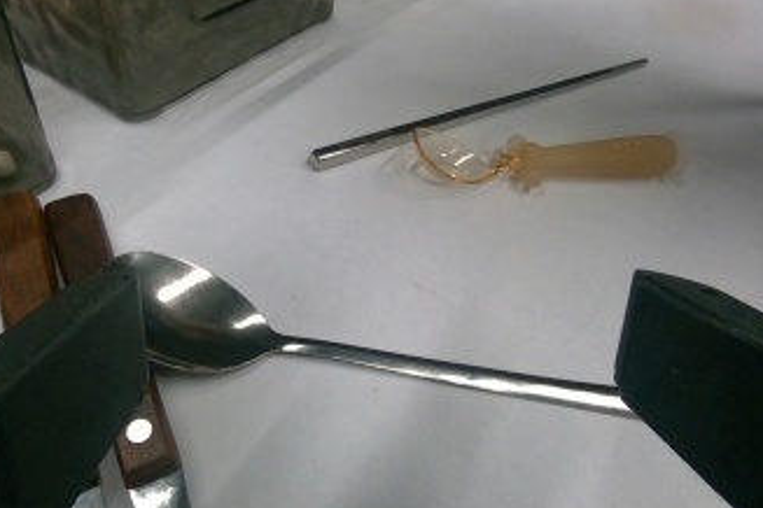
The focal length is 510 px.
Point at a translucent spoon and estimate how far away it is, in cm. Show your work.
Position in the image: (638, 154)
Opposite edges: (420, 156), (672, 164)
Size in pixels = √((672 − 420)² + (164 − 156)²) = 252 px
Physical size ≈ 11.4 cm
Depth = focal length × physical size / size in pixels = 510 × 11.4 / 252 = 23.1 cm
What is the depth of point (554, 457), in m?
0.14
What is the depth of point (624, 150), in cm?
22.4
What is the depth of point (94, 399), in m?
0.07
